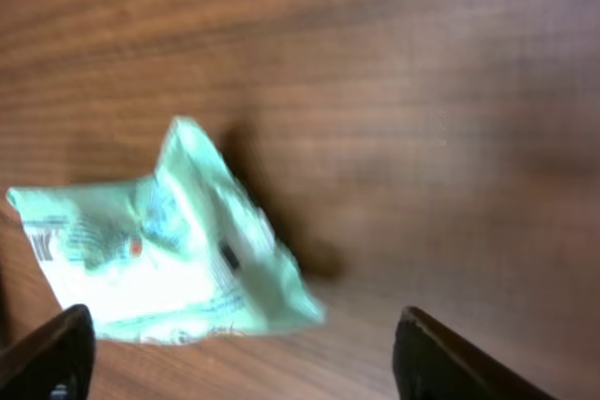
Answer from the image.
how far is the candy bag at x=158, y=250 off the gripper centerline, left or right?
A. 2.9 cm to the right
B. 2.9 cm to the left
B. 2.9 cm to the left
Would moving the gripper 2.6 cm in its pointing direction leave it still before the candy bag at x=158, y=250?
A. Yes
B. No
A. Yes
